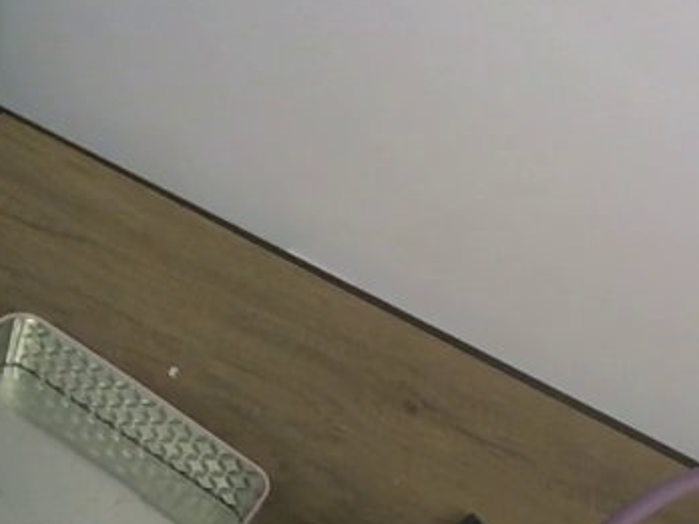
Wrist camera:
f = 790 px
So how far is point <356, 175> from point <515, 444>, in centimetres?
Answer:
24.8 centimetres
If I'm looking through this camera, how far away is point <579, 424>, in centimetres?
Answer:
65.9 centimetres
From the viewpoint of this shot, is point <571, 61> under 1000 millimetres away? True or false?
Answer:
true
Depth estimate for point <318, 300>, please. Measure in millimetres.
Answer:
639 millimetres
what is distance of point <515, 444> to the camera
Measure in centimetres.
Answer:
60.7 centimetres
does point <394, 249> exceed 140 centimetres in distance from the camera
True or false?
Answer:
false
